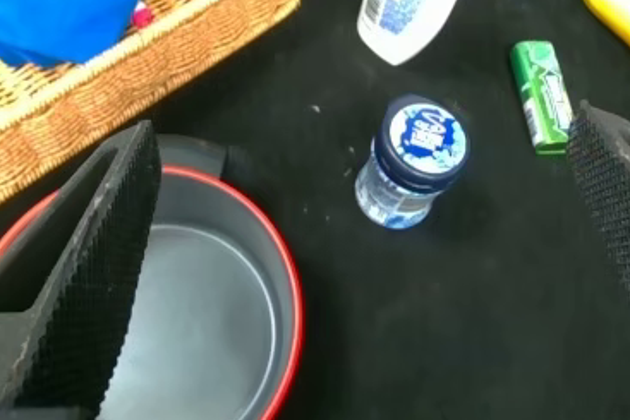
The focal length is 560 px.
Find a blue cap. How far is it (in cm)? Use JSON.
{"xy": [423, 136], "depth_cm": 28.2}
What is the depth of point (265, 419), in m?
0.23
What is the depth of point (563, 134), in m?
0.36
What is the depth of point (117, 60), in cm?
30.4
